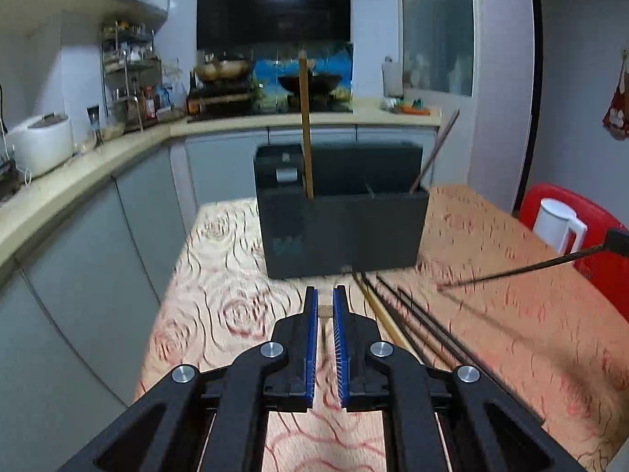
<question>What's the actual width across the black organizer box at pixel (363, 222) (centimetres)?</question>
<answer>20</answer>
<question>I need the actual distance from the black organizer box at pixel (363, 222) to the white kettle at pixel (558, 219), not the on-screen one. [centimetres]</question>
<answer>68</answer>
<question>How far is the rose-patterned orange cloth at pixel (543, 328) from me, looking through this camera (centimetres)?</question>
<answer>25</answer>
